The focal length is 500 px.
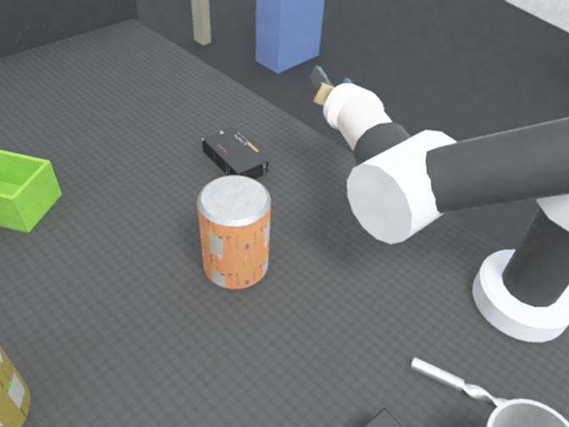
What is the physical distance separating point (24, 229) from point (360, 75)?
69.54 inches

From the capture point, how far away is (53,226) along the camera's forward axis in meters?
0.615

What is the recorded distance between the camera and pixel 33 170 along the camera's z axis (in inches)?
24.82

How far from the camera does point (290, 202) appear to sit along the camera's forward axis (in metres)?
0.665

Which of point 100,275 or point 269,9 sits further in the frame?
point 269,9

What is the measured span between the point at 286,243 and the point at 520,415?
31.4 cm

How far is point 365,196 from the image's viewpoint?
0.471 meters

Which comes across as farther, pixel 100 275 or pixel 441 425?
pixel 100 275

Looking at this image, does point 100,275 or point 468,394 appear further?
point 100,275

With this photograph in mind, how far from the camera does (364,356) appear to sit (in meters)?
0.511

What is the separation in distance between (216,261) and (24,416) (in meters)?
0.217

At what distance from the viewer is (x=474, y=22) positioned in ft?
8.519

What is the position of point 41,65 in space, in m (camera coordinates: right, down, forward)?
(-0.417, -0.253, 0.873)

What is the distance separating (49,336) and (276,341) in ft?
0.747

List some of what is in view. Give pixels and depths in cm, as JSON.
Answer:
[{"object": "box", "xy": [235, 154], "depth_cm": 69.2}, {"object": "can", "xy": [234, 230], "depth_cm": 49.0}, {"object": "bin", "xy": [0, 180], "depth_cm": 66.0}]

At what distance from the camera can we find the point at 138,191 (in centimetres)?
66.6

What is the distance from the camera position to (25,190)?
0.585 m

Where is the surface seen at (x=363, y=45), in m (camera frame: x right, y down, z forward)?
(0.374, -0.792, 2.337)
